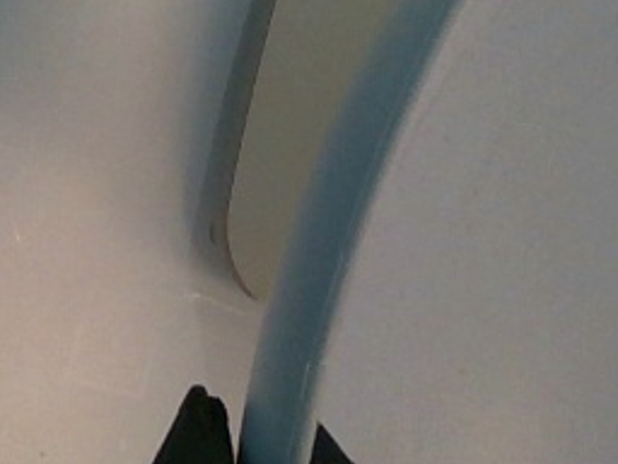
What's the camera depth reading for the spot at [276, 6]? The distance from the camera to the spot at [276, 6] is 0.459 metres.
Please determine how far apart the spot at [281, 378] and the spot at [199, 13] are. The spot at [281, 378] and the spot at [199, 13] are 0.390 metres apart.
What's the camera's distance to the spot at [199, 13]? The spot at [199, 13] has a depth from the camera of 0.456 metres.
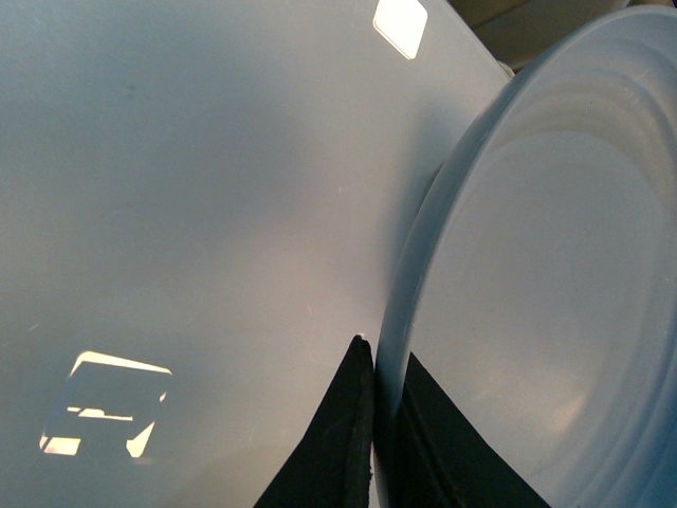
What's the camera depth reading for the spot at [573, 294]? The distance from the camera to the spot at [573, 294] is 0.154 metres.
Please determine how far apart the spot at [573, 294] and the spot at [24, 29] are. The spot at [573, 294] and the spot at [24, 29] are 0.352 metres apart.
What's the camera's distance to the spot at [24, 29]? The spot at [24, 29] has a depth from the camera of 0.271 metres.
